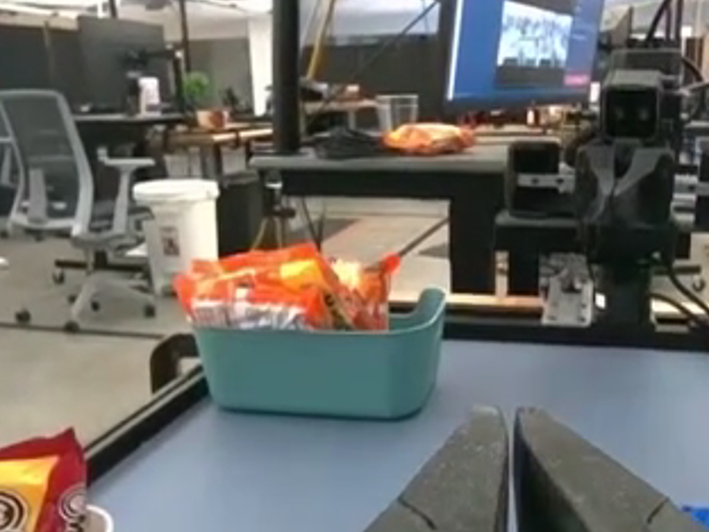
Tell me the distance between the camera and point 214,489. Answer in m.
Roughly 0.49 meters
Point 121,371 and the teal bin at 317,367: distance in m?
Roughly 2.75 meters
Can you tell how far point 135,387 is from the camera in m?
Roughly 2.97 meters
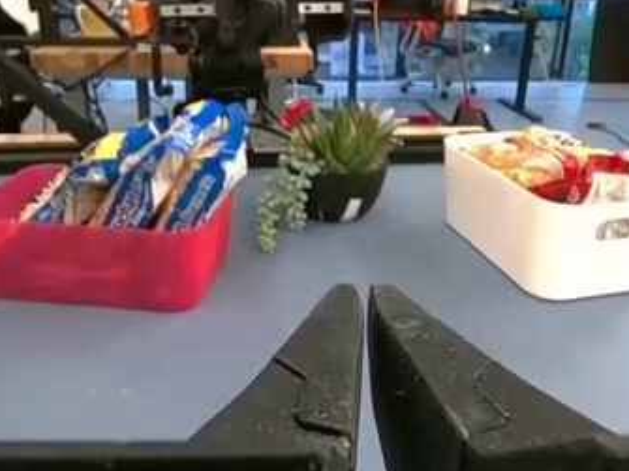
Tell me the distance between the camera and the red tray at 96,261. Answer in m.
Roughly 0.44 meters
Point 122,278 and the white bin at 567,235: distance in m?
Roughly 0.33 meters
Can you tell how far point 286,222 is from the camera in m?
Roughly 0.58 meters
